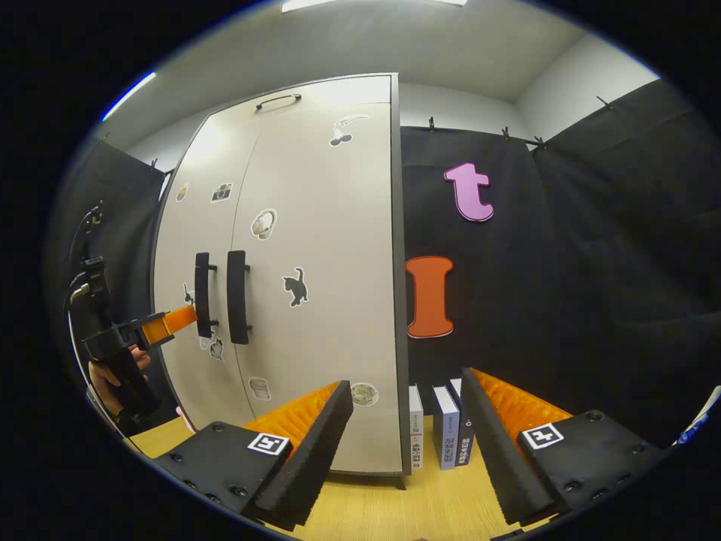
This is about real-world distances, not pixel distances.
Next, the distance between the point at [515, 316] and the point at [279, 182].
Answer:
Approx. 0.848 meters
What depth does the camera see the point at [392, 358] at?
Answer:
Approx. 0.308 meters
between the point at [415, 193] and the point at [373, 234] which is further from camera
Answer:
The point at [415, 193]
